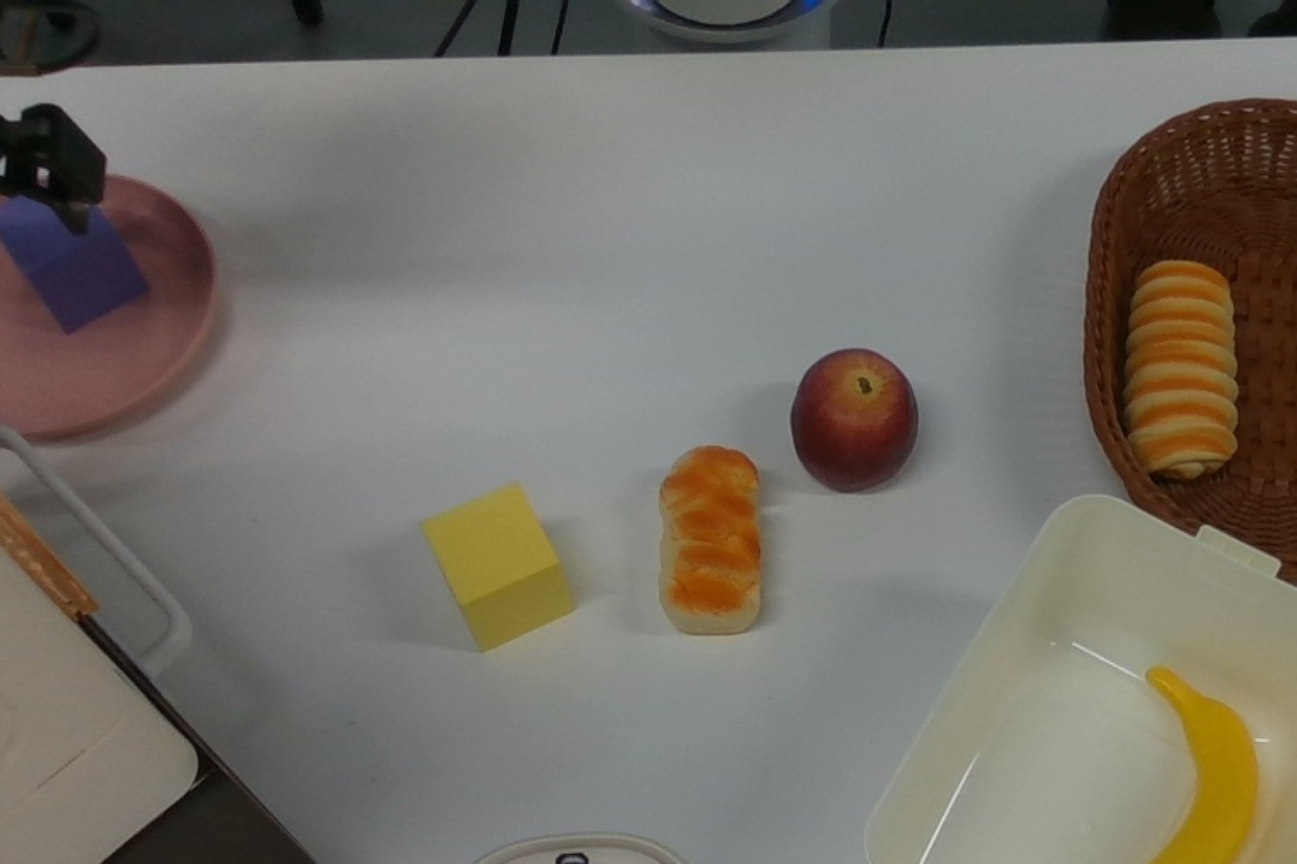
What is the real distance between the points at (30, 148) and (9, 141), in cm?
1.0
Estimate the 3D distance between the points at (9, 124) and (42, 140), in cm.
2.1
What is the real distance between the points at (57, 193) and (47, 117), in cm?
5.5
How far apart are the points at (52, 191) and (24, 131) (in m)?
0.048
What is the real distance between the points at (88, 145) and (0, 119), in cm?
4.4
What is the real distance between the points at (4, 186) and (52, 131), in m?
0.049
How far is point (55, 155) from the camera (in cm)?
78.8
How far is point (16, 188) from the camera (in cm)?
81.2
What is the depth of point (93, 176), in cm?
83.1
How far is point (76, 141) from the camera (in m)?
0.809
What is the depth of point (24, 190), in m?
0.816
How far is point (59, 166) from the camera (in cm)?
79.8
